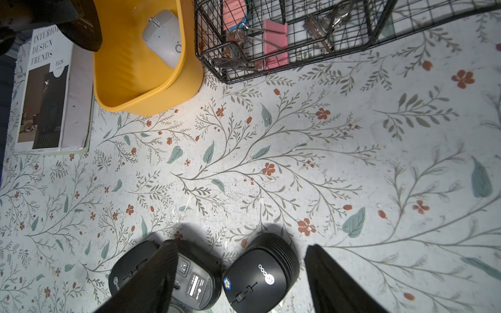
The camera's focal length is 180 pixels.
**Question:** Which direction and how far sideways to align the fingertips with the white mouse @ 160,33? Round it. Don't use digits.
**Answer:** left thirteen centimetres

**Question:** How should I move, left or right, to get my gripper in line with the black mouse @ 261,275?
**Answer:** right

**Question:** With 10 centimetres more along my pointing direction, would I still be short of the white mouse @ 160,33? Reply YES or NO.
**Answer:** YES

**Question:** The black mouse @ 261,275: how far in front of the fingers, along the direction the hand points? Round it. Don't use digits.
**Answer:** five centimetres

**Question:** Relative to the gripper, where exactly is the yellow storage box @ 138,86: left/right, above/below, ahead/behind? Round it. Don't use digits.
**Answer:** left nineteen centimetres, up five centimetres, forward twenty-seven centimetres

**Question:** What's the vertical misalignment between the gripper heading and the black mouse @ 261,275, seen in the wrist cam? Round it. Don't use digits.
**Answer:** down eleven centimetres

